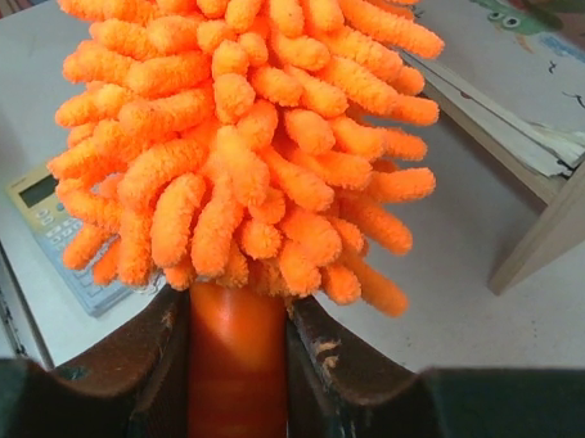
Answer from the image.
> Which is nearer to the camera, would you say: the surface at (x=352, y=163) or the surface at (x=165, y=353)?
The surface at (x=165, y=353)
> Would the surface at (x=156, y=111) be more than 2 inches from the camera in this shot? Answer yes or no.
Yes
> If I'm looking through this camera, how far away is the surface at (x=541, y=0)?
15.6 inches
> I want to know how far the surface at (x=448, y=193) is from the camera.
18.7 inches
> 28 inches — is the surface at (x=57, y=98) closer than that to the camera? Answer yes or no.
Yes
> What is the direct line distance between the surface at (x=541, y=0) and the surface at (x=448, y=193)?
6.5 inches
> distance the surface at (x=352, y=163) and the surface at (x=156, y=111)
1.7 inches
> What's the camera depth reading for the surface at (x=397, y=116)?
4.9 inches
